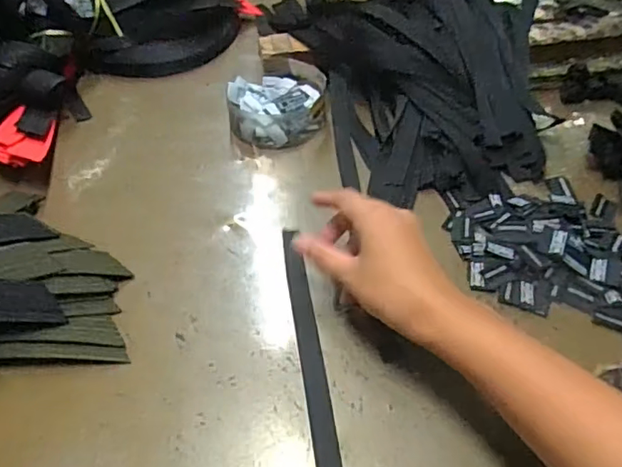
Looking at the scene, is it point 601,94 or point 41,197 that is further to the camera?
point 601,94

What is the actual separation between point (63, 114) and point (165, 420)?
361mm

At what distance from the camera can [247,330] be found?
406mm

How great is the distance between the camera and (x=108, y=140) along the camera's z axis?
1.807ft

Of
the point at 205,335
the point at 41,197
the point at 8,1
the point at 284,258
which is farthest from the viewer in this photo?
the point at 8,1

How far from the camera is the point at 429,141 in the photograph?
0.499 metres

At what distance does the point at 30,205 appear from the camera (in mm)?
477

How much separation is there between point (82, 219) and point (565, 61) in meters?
0.510

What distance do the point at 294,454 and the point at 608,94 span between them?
468mm

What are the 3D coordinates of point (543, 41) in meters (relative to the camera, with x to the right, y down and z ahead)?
(0.241, -0.199, 0.585)

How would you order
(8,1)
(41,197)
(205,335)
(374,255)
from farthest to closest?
1. (8,1)
2. (41,197)
3. (205,335)
4. (374,255)

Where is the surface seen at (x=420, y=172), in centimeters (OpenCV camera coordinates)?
(9.7, -5.4, 49.6)

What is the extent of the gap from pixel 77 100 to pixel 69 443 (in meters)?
0.380

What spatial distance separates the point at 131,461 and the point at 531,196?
0.381m

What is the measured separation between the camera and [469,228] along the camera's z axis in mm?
464

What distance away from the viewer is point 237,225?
47.9 centimetres

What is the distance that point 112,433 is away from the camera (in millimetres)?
355

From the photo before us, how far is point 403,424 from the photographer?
0.363m

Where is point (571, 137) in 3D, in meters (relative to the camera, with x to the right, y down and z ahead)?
(0.246, -0.091, 0.533)

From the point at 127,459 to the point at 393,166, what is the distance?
32.6 cm

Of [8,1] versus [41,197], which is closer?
[41,197]

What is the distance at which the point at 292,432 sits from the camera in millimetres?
357

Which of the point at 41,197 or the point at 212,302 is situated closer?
the point at 212,302
